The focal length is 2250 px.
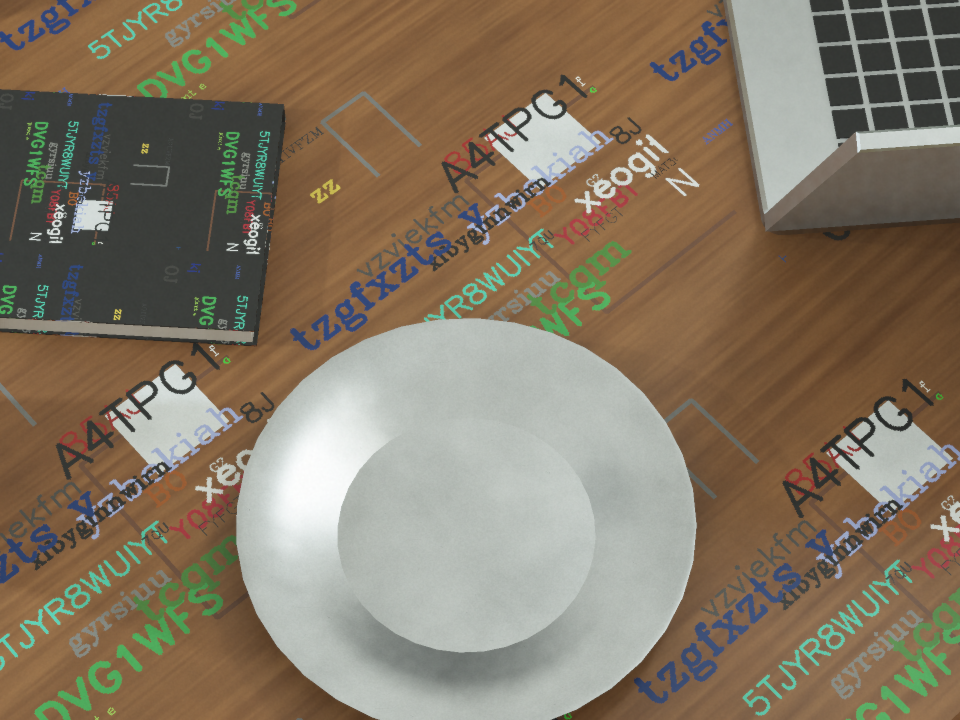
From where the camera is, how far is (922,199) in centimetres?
98.0

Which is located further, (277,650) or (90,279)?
(90,279)

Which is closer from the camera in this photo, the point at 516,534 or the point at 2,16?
the point at 516,534

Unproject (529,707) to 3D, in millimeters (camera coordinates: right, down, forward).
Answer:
(20, 142, 922)

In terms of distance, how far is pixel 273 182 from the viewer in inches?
41.50

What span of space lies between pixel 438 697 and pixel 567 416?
0.475ft

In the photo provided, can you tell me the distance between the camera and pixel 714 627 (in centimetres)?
95.9

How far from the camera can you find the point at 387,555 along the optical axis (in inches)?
38.22

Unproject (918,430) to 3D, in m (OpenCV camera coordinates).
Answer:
(0.196, 0.031, 1.006)

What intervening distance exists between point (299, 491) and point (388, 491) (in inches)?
1.54

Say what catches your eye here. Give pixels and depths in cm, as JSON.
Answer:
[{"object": "plate", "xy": [466, 524], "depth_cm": 97.8}]

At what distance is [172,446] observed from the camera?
1001 millimetres

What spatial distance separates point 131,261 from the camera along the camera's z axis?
103.2cm

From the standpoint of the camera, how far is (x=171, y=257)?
1.033 meters

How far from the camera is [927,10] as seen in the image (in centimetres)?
110.7

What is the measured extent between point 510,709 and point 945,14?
42.1 centimetres

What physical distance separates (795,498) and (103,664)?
30.7 cm
